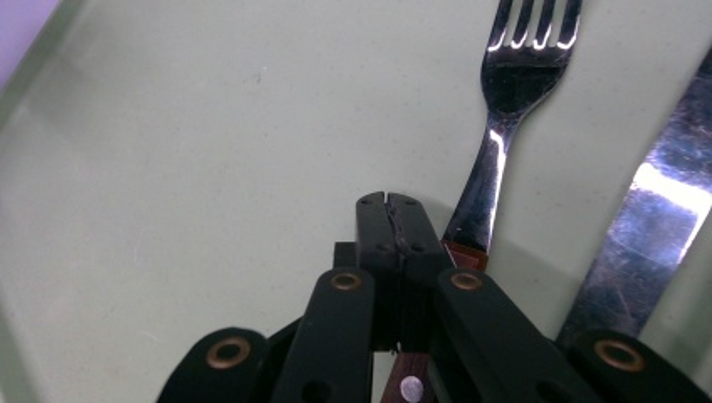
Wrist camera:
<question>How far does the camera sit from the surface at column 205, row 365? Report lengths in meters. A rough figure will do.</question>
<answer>That's 0.05 m.</answer>
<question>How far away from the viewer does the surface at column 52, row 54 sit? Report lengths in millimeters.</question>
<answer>Roughly 263 mm.</answer>
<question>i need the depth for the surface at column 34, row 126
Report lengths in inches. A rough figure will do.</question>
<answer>Roughly 10 in from the viewpoint.</answer>
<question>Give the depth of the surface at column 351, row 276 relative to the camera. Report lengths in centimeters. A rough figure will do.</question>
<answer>Close to 7 cm.</answer>
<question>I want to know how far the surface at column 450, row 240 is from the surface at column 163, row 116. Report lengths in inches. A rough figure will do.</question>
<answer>Just about 7 in.</answer>
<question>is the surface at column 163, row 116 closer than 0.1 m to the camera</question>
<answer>nope</answer>
